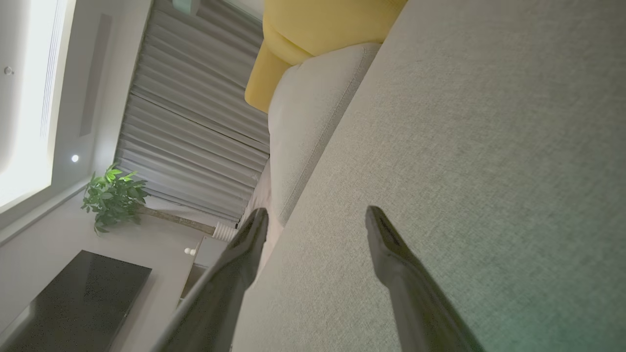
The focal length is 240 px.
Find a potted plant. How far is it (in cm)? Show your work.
Position in the image: (112, 196)
Edge pixels: (103, 232), (123, 172)
Apparent span = sqrt((123 - 103)**2 + (232 - 172)**2) = 63 px
Real span ~ 77.7 cm
Depth = focal length * real span / apparent span = 240 * 77.7 / 63 = 296.0 cm
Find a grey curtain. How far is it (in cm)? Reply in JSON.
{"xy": [195, 132], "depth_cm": 350.5}
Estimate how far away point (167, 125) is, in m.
3.40
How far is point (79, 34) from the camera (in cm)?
235.3
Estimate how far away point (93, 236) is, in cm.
270.1
